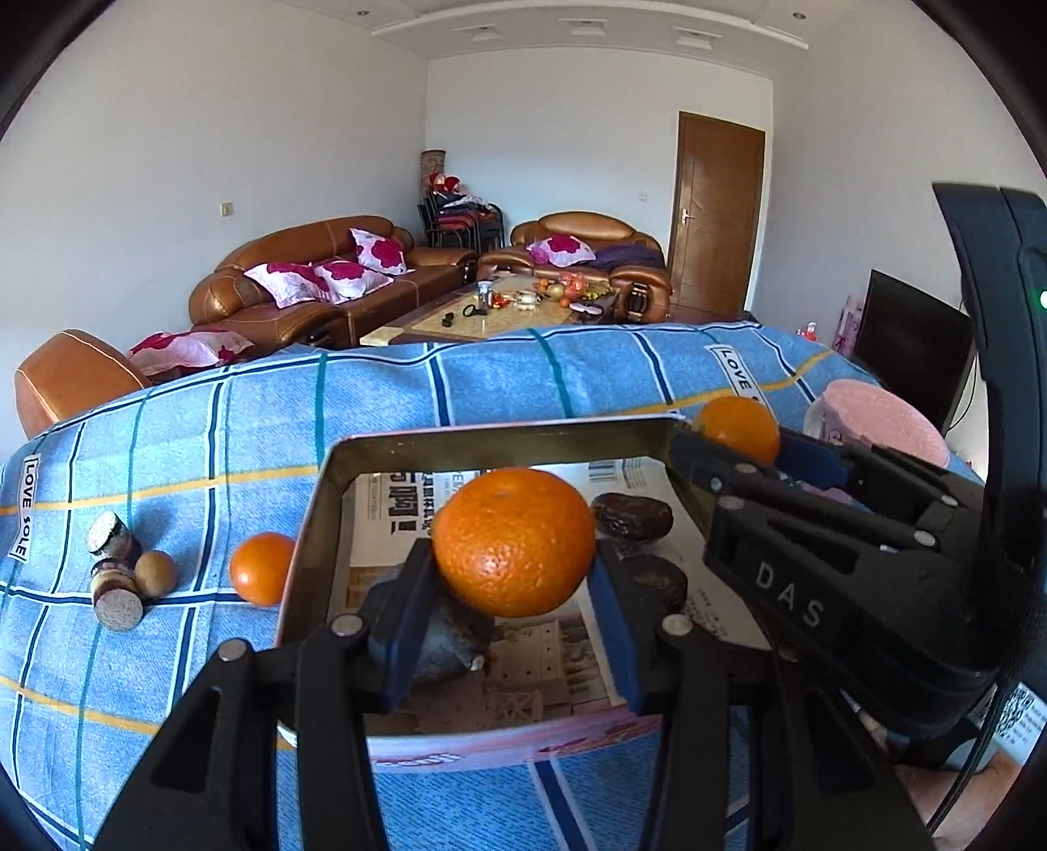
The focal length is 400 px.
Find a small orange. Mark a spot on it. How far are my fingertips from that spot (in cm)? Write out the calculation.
Where the fingertips would meet: at (511, 552), depth: about 13.1 cm
Small orange: at (514, 542), depth: about 9.9 cm
Ahead = object depth - fingertip depth = 9.9 - 13.1 = -3.2 cm
Right of the fingertips: about 0.1 cm
Down from the fingertips: about -1.1 cm
Straight-line distance = sqrt(ahead^2 + right^2 + down^2) = sqrt((-3.2)^2 + 0.1^2 + (-1.1)^2) = 3.4 cm
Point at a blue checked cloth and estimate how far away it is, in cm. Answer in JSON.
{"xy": [201, 462], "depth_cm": 20.3}
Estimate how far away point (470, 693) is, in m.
0.14
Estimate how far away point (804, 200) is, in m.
2.13
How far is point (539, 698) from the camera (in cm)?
13.4
